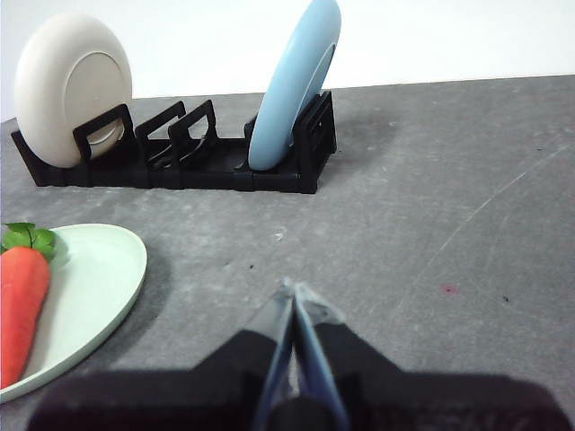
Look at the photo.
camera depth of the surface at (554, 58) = 626 mm
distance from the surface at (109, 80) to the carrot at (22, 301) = 320 mm
